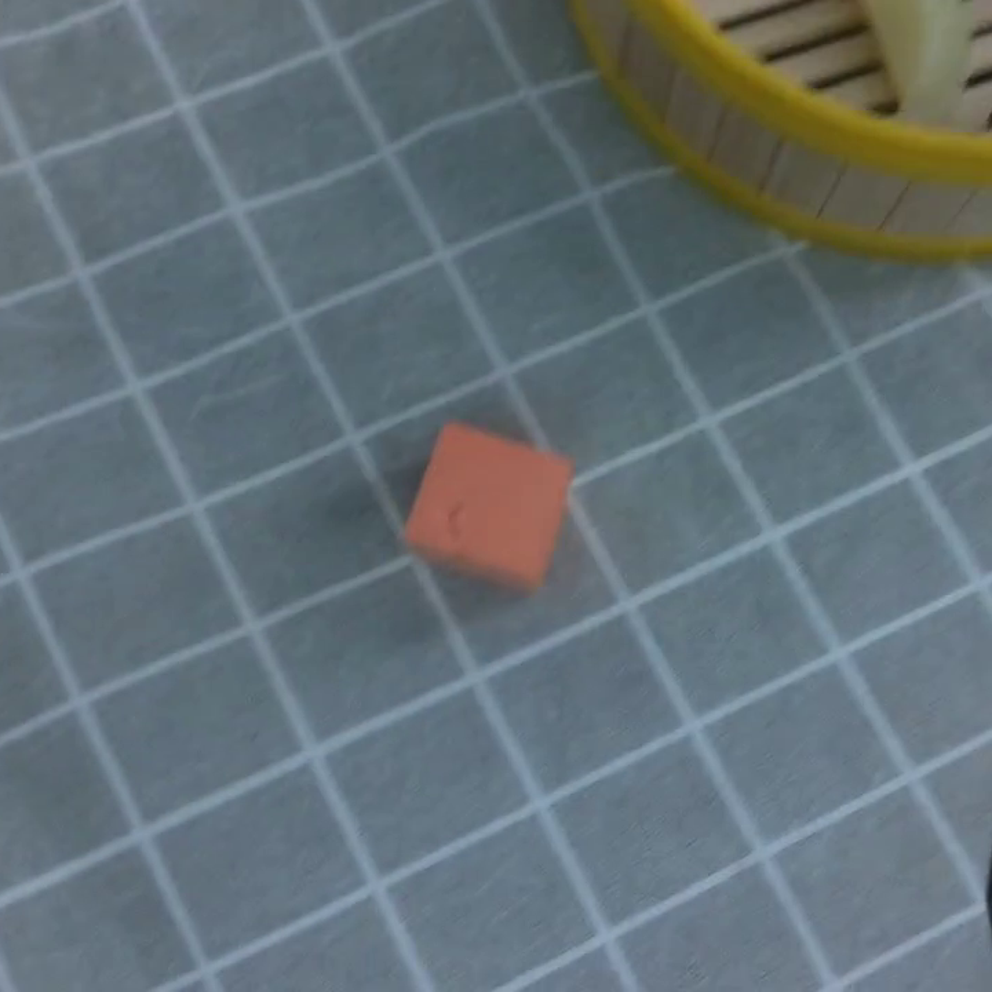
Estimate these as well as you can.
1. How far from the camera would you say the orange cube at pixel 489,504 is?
I'd say 32.9 cm.
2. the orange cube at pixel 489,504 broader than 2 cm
yes
